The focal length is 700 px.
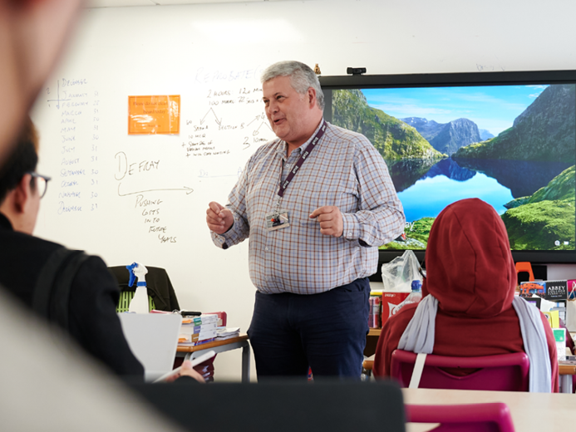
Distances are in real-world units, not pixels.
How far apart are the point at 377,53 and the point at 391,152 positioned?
0.59 m

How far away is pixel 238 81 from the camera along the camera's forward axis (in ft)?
13.0

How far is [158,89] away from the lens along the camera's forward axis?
4068 mm

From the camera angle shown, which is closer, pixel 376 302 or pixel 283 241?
pixel 283 241

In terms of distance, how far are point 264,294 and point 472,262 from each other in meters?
0.66

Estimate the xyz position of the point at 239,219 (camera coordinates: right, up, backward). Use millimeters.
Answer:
(-146, -11, -2185)

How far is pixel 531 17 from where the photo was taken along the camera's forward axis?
3.67 metres

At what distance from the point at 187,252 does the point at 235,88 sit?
0.96m

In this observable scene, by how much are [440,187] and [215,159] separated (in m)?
1.26

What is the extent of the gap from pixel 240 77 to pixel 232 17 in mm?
367

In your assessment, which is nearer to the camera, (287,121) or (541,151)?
(287,121)

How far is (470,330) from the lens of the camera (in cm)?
171

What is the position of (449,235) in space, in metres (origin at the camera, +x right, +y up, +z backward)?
(0.41, -0.05, -1.76)

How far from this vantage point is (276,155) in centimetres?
214

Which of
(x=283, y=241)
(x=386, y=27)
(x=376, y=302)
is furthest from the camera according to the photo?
(x=386, y=27)

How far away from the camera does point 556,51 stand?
11.9 ft

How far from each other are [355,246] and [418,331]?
0.39 m

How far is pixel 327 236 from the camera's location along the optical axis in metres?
1.97

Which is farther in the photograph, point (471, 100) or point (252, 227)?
point (471, 100)

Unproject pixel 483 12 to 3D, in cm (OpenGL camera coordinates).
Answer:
(106, 111, -373)

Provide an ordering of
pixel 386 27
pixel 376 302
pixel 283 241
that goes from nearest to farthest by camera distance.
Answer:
pixel 283 241 → pixel 376 302 → pixel 386 27

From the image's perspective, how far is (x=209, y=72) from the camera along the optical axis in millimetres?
4017

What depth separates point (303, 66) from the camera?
213 cm
